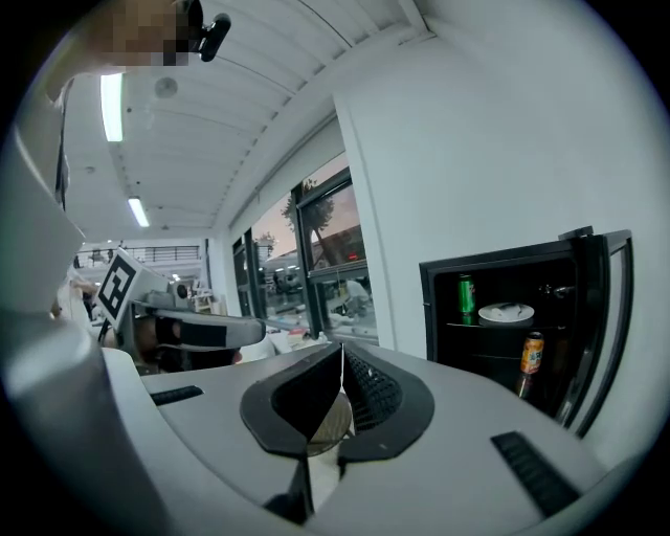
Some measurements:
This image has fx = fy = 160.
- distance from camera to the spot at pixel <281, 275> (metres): 2.02
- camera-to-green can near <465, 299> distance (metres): 0.38
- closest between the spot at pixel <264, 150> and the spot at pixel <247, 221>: spot at pixel <264, 150>
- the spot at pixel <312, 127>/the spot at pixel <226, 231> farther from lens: spot at pixel <226, 231>
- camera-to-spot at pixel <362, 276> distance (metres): 1.18
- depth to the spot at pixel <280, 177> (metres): 1.74
